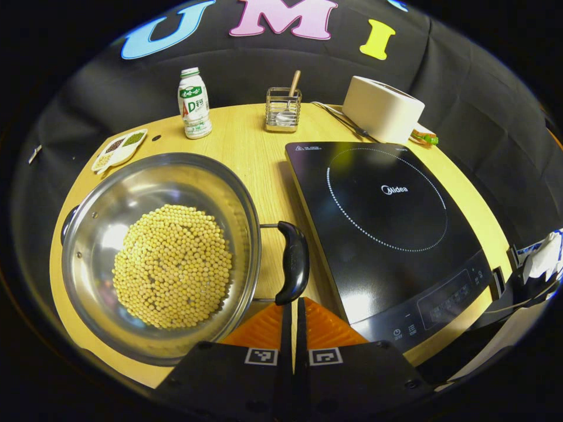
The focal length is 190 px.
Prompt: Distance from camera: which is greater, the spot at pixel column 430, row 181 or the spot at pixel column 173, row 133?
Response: spot at pixel column 173, row 133

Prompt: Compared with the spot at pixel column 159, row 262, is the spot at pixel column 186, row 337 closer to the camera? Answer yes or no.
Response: yes

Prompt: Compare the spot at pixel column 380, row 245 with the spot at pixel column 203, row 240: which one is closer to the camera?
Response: spot at pixel column 380, row 245

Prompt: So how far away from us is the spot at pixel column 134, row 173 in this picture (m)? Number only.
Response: 0.215

